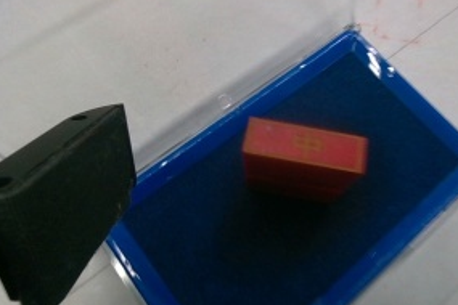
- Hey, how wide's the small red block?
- 37 mm wide.
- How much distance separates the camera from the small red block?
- 104 mm, roughly.
